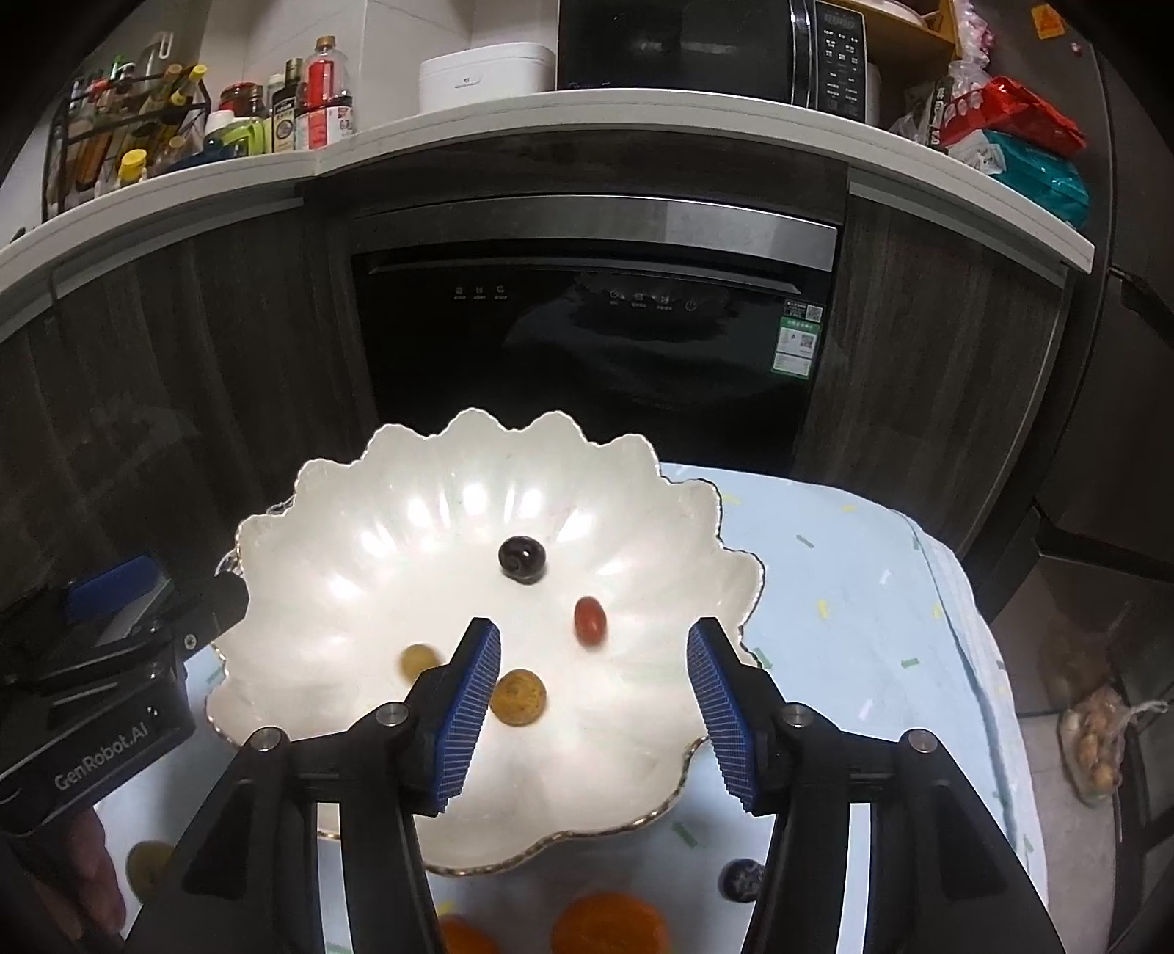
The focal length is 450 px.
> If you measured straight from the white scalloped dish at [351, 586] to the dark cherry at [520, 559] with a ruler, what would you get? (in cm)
My estimate is 11.3 cm.
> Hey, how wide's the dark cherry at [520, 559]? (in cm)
Somewhere near 2.8 cm.
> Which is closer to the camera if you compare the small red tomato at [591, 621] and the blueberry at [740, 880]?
I'd say the blueberry.
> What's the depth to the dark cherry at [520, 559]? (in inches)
Close to 10.3 in.
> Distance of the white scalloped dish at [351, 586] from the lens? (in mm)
Somewhere near 255 mm.
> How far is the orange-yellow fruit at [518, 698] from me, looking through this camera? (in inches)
It's roughly 7.5 in from the lens.
